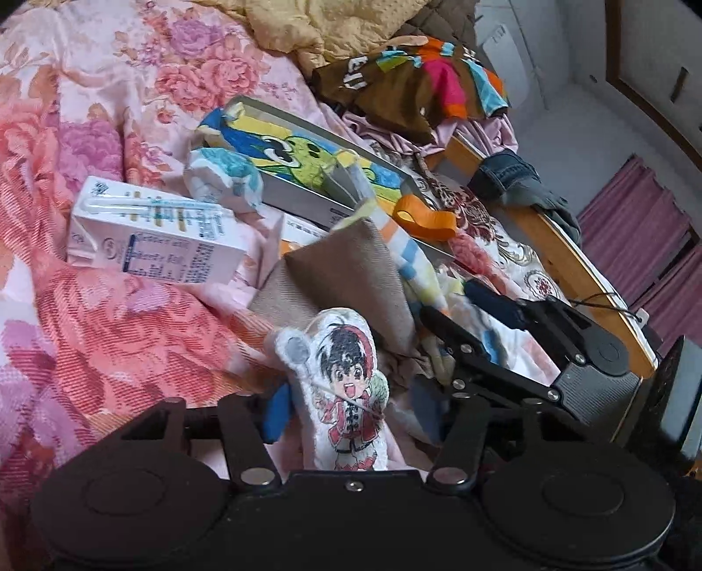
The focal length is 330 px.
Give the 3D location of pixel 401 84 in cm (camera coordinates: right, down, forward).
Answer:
(10.8, -51.2, 63.8)

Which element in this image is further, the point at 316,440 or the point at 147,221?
the point at 147,221

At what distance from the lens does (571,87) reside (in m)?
2.17

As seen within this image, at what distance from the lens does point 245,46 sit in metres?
0.52

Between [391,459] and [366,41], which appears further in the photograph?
[366,41]

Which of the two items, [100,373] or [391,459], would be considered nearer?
[100,373]

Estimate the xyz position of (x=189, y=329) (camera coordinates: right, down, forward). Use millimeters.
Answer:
(-84, 13, 152)

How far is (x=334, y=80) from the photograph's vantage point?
649 mm

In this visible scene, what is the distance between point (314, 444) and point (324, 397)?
0.02 metres

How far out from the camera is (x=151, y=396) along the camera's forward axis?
0.12 metres

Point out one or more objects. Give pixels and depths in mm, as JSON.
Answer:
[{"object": "floral bedspread", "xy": [110, 343], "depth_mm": 115}, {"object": "milk carton", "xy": [154, 237], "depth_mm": 157}, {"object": "flat cartoon-character plush", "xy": [345, 387], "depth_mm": 148}, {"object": "brown cushion", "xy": [351, 286], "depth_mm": 207}]

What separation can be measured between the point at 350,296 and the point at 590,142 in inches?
130.76

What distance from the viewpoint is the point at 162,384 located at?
12.2cm

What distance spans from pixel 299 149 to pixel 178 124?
7.94 inches

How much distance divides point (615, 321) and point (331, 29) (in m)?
0.99

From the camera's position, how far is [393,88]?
2.095ft

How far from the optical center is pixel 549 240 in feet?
2.00

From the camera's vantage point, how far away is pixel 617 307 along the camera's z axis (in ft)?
1.74
